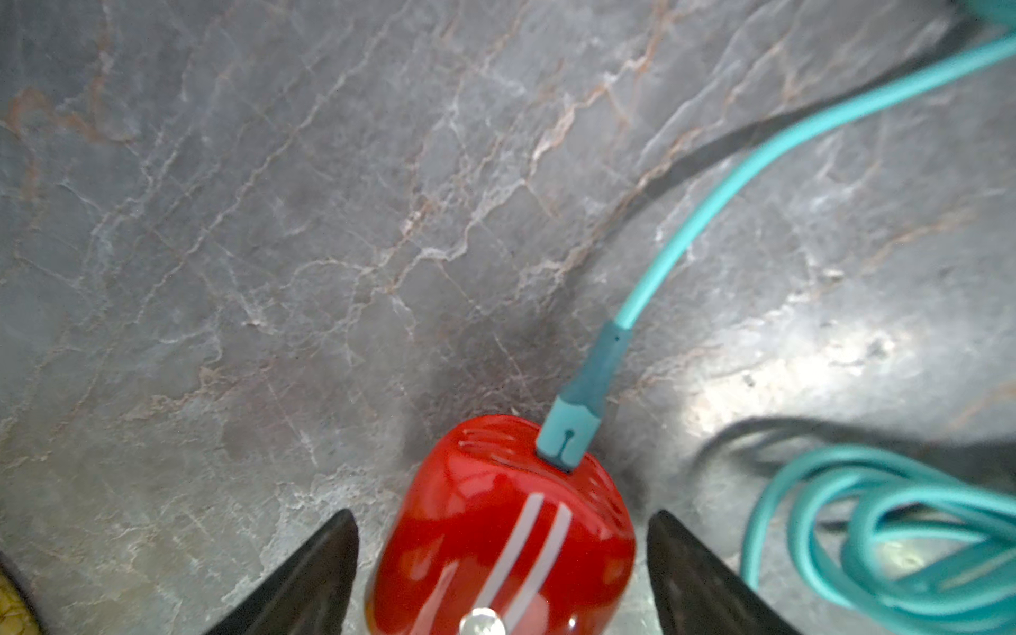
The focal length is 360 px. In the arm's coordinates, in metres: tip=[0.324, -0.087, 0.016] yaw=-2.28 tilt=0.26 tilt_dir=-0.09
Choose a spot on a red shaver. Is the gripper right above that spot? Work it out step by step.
Red shaver: at (483, 495)
Spot straight below the gripper: (504, 522)
Error right in the image ≈ -0.002 m
Error up in the image ≈ 0.022 m
Image right, in the arm's axes = (cos(yaw), sin(yaw)) = (cos(-2.28), sin(-2.28)) = (-0.651, -0.759)
Image up, in the arm's axes = (-sin(yaw), cos(yaw)) = (0.759, -0.651)
Move = error right · image right + error up · image up = -0.002 · (-0.651, -0.759) + 0.022 · (0.759, -0.651) = (0.018, -0.013) m
Target = tip + move = (0.324, -0.087) + (0.018, -0.013) = (0.342, -0.100) m
Length of the move = √(0.018² + (-0.013)²) = 0.022 m
Lined up (within 0.02 m)? 0.022 ≥ 0.02, so no
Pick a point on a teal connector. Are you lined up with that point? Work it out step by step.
Teal connector: at (577, 423)
Spot straight below the gripper: (504, 522)
Error right in the image ≈ 0.017 m
Error up in the image ≈ 0.033 m
Image right, in the arm's axes = (cos(yaw), sin(yaw)) = (cos(-2.28), sin(-2.28)) = (-0.651, -0.759)
Image up, in the arm's axes = (-sin(yaw), cos(yaw)) = (0.759, -0.651)
Move = error right · image right + error up · image up = 0.017 · (-0.651, -0.759) + 0.033 · (0.759, -0.651) = (0.014, -0.034) m
Target = tip + move = (0.324, -0.087) + (0.014, -0.034) = (0.338, -0.121) m
Length of the move = √(0.014² + (-0.034)²) = 0.037 m
Lined up (within 0.02 m)? 0.037 ≥ 0.02, so no
